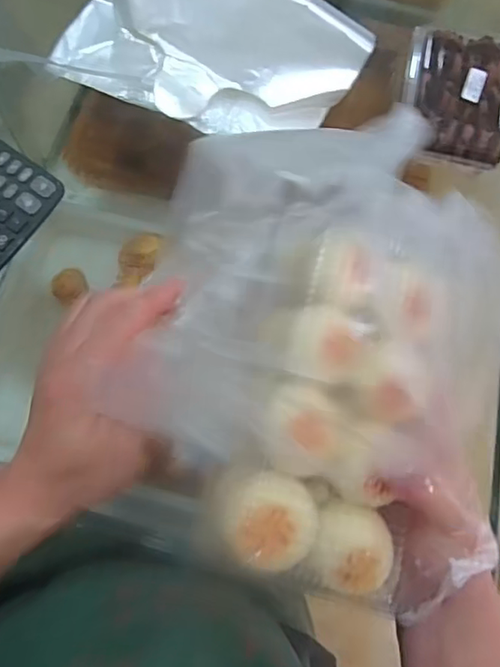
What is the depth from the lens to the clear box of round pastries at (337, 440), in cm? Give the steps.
Edges: (359, 236), (274, 578)
Physical size across the line of sight ≈ 20.3 cm
Size in pixels = √((359 - 274)² + (578 - 236)²) = 352 px
Focal length ≈ 560 px
Depth = focal length · physical size / size in pixels = 560 · 20.3 / 352 = 32.3 cm
